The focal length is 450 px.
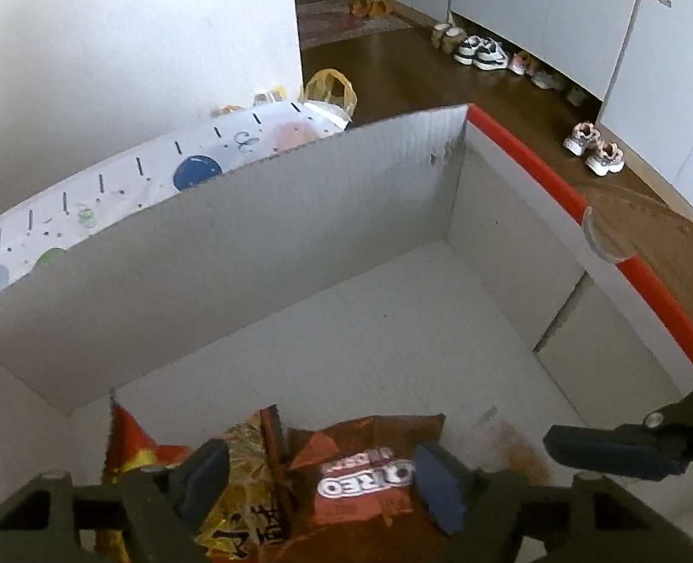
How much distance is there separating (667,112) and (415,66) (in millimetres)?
1154

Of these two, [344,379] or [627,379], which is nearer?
[627,379]

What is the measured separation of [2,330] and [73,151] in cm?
96.2

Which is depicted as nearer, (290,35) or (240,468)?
(240,468)

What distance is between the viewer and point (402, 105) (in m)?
1.724

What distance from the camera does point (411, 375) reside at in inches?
9.59

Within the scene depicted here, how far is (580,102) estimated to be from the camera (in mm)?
1695

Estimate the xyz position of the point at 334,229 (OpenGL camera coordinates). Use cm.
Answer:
(-0.6, 2.8, -24.2)

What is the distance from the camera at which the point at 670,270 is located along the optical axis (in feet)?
0.974

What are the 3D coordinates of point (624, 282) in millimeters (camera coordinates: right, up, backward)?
(117, 4, -164)

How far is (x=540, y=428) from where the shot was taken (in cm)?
22.1

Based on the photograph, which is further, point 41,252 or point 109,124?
point 109,124

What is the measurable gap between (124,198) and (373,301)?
222mm

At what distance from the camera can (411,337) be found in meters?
0.257

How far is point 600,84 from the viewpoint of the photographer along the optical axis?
1.470m

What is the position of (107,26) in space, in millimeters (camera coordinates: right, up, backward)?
(-490, 567, -749)

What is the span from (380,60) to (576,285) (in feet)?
6.838

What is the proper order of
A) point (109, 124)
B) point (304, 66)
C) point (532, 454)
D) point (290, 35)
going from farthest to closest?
1. point (304, 66)
2. point (290, 35)
3. point (109, 124)
4. point (532, 454)

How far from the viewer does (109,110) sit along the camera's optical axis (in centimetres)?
89.6

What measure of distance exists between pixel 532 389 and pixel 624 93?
169.3 centimetres

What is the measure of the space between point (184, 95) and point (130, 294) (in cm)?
95.7

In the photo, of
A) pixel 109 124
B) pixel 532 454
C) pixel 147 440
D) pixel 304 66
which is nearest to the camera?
pixel 147 440

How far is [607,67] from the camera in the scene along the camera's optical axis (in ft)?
4.586
